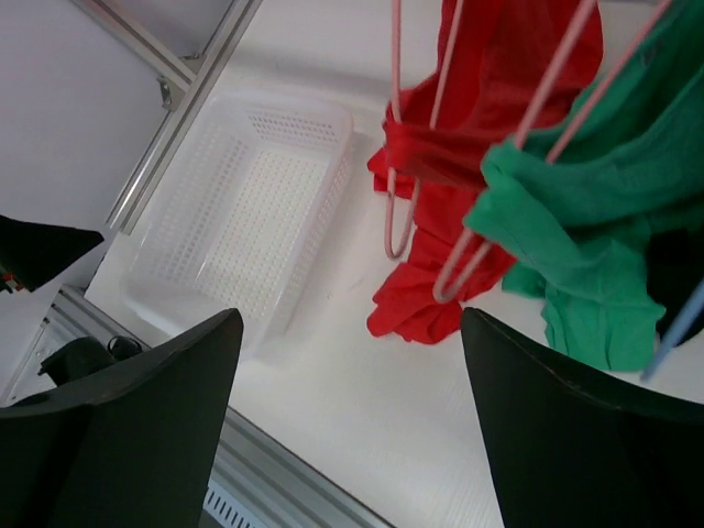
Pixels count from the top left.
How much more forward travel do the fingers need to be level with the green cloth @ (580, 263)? Something like 10.2 centimeters.
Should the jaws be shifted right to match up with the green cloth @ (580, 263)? yes
